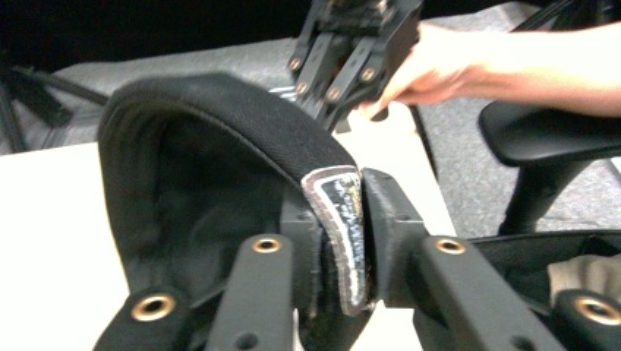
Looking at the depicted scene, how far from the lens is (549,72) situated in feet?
0.890

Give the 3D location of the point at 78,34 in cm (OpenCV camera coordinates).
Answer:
(-93.1, -56.8, 126.3)

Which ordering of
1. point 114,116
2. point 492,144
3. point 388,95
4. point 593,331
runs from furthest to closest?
1. point 492,144
2. point 388,95
3. point 114,116
4. point 593,331

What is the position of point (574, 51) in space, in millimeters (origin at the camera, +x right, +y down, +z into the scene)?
(227, -107, 272)

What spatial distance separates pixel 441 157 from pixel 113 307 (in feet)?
3.513

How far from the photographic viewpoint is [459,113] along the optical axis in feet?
4.019

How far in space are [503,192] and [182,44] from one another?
136.5 cm

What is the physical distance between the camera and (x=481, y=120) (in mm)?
366

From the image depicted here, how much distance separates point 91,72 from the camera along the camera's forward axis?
56.89 inches

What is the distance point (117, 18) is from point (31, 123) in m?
0.626

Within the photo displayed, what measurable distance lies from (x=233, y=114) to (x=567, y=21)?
4.923 feet

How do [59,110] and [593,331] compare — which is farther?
[59,110]

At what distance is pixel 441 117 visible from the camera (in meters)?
1.221

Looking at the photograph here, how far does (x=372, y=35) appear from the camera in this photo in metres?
0.196

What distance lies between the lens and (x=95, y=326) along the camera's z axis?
0.934 feet

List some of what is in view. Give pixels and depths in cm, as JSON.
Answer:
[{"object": "black chair", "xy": [557, 139], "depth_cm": 32.6}]

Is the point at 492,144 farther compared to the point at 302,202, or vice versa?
the point at 492,144

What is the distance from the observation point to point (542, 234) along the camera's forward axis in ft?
1.593
